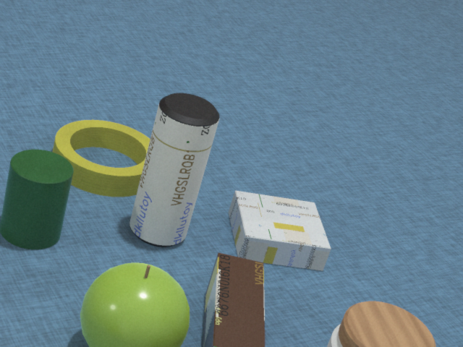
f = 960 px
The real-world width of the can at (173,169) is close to 5 cm.
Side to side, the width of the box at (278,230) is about 9 cm.
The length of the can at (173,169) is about 14 cm.
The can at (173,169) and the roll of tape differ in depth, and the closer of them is the can.
